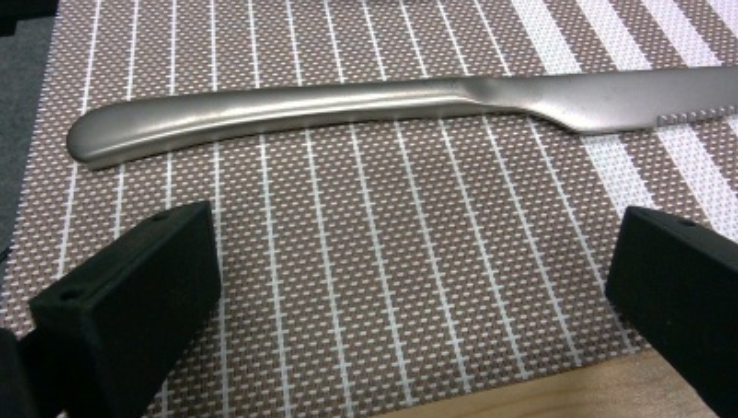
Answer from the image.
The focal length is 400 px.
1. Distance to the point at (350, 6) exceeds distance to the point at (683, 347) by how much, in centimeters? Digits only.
6.6
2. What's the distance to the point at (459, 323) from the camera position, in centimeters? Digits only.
9.1
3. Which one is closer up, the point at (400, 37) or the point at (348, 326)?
point at (348, 326)
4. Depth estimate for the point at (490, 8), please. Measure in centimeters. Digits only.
13.4
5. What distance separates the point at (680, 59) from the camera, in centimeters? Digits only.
12.4
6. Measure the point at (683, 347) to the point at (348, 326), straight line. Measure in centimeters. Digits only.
6.4
